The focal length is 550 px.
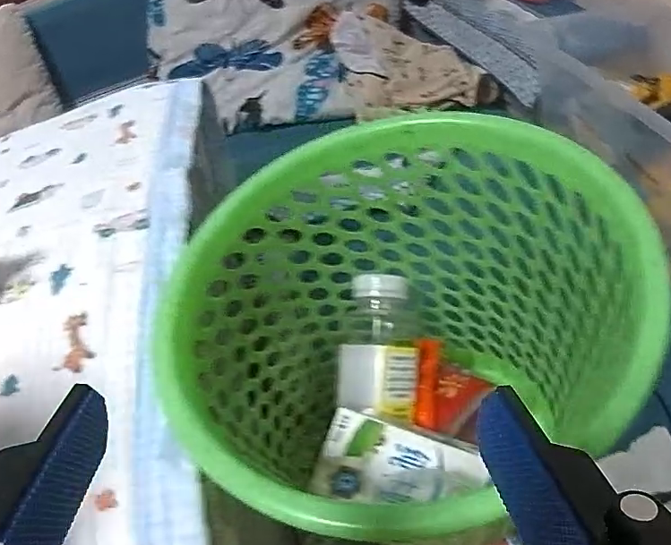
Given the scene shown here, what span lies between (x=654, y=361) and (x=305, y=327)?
10.72 inches

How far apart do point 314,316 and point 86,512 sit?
23.5cm

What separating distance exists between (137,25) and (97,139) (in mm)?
817

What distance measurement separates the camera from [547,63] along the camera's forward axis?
2.329ft

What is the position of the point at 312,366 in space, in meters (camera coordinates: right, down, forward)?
(-0.018, 0.075, 0.435)

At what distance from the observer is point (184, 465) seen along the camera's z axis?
246 millimetres

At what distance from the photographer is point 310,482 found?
13.26 inches

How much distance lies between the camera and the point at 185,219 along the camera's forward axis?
0.399 metres

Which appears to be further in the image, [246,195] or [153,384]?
[246,195]

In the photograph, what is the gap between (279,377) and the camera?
1.323 feet

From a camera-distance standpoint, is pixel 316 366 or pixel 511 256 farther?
pixel 316 366

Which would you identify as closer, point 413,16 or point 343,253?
point 343,253

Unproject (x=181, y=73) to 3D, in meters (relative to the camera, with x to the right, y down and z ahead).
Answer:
(-0.342, -0.445, 1.148)

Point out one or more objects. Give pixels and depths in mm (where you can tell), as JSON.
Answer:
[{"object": "green mesh basket", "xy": [414, 206]}, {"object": "plastic bottle", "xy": [378, 331], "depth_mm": 414}, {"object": "milk carton", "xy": [378, 461], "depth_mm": 332}]

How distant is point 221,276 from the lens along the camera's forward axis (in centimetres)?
33.8

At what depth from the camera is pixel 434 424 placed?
388mm

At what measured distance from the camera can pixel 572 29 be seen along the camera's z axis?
0.741m

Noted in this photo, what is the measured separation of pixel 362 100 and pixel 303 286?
0.731 metres
